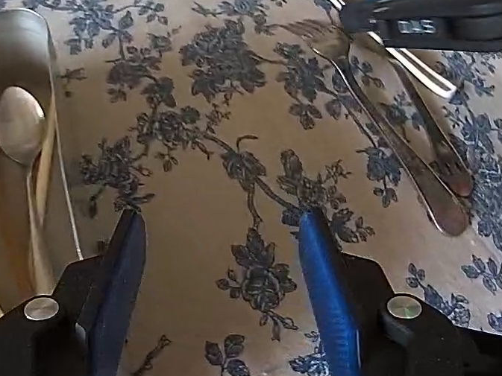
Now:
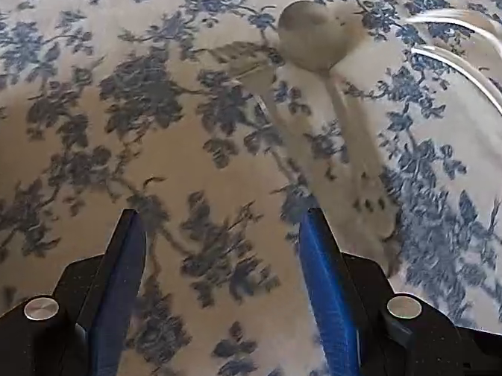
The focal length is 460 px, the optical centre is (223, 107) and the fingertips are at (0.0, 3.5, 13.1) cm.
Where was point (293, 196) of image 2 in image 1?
[375, 156]
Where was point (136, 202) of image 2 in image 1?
[231, 158]
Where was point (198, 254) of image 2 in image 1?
[296, 205]
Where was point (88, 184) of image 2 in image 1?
[179, 141]
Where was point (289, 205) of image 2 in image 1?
[372, 165]
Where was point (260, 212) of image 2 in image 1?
[348, 169]
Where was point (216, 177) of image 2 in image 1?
[304, 137]
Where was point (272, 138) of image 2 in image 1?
[352, 105]
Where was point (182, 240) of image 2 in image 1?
[279, 192]
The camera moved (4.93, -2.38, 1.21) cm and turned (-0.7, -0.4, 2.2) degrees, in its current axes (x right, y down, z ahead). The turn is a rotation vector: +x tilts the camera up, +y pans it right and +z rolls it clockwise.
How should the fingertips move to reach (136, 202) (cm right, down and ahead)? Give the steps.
Match in image 1: (231, 158)
Lens distortion: small
Without the rotation = (231, 158) rotated by (0.7, 0.4, -2.2) degrees = (236, 152)
Parallax in x = 236 - 136 = 100 px
Pixels from centre = 236 - 223 = 13 px
Depth = (focal length × move right - pixels from centre × move ahead) / parallax = (460 × 4.93 - 13 × 1.21) / 100 = (2267.8 - 15.73) / 100 = 2252.07 / 100 = 22.5 cm
Right of the camera ≈ -4.4 cm
Down from the camera ≈ 4.8 cm
Offset = (right, down, depth) - fingertips = (-4.4, 4.8, 22.5) - (0.0, 3.5, 13.1) = (-4.4, 1.3, 9.4) cm
Between the fingers? no
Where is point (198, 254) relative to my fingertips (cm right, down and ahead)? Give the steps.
Match in image 1: (296, 205)
Lens distortion: small
Without the rotation = (296, 205) rotated by (0.7, 0.4, -2.2) degrees = (303, 196)
Parallax in x = 303 - 198 = 105 px
Pixels from centre = 303 - 223 = 80 px
Depth = (focal length × move right - pixels from centre × move ahead) / parallax = (460 × 4.93 - 80 × 1.21) / 105 = (2267.8 - 96.8) / 105 = 2171 / 105 = 20.7 cm
Right of the camera ≈ -1.2 cm
Down from the camera ≈ 6.9 cm
Offset = (right, down, depth) - fingertips = (-1.2, 6.9, 20.7) - (0.0, 3.5, 13.1) = (-1.2, 3.4, 7.6) cm
Between the fingers? no
